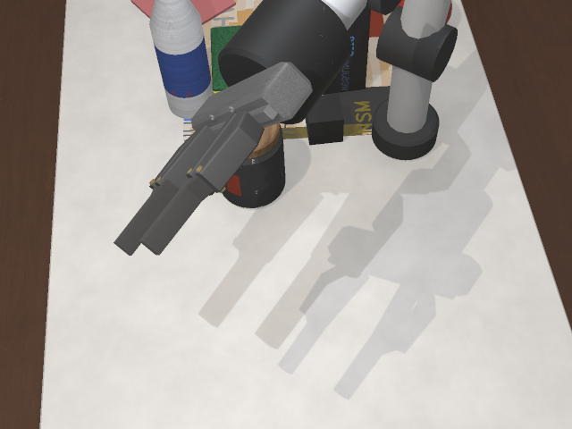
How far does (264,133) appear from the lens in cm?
85.9

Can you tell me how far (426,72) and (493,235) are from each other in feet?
0.680

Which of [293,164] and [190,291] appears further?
[293,164]

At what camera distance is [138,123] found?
101.7 cm

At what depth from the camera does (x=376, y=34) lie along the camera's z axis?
1.088 meters

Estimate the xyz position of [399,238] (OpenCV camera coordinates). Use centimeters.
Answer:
(13.1, 2.7, 91.0)

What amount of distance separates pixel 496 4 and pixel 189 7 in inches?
63.86

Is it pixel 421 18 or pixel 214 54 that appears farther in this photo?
pixel 214 54

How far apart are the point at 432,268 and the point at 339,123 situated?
209mm

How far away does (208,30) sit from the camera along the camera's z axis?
1.103m

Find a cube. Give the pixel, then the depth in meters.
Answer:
(325, 121), 0.953 meters

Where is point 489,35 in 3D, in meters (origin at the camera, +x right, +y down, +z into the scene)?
(0.571, -0.503, 2.231)

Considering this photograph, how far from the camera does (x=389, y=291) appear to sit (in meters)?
0.873

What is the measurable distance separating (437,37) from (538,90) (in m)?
1.398

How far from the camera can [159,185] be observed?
544 mm

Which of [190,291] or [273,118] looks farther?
[190,291]

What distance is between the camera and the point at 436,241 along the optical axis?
35.66 inches

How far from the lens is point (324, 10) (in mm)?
534
